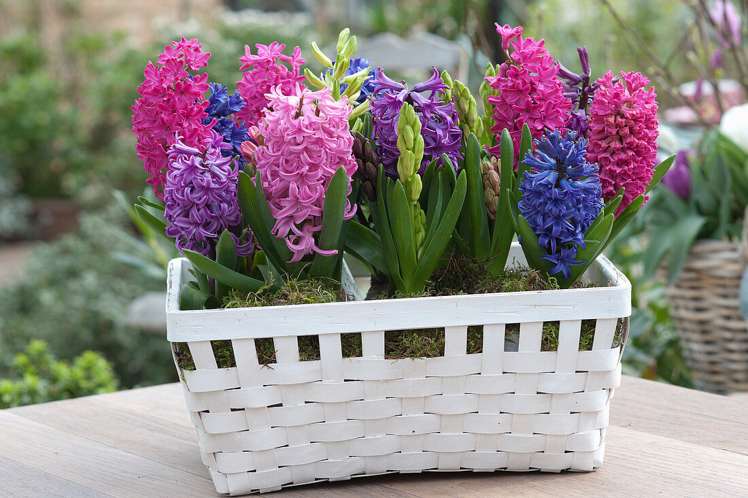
The depth of the basket rim @ (398, 310) is 84 cm.
At full length, the hyacinth flower @ (301, 183) measures close to 14 cm.
At its longest, the white woven basket @ (402, 394) measures roughly 34 cm.
The width of the hyacinth flower @ (301, 183) is 8 cm.
